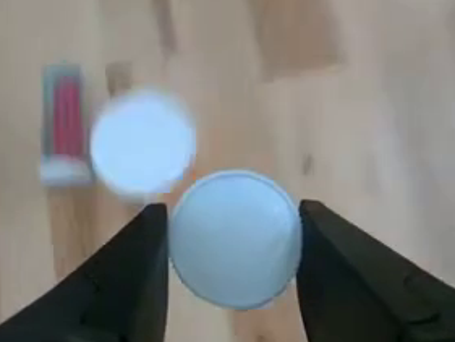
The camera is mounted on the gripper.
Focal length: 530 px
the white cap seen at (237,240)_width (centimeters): 2.4
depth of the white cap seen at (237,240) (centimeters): 9.6
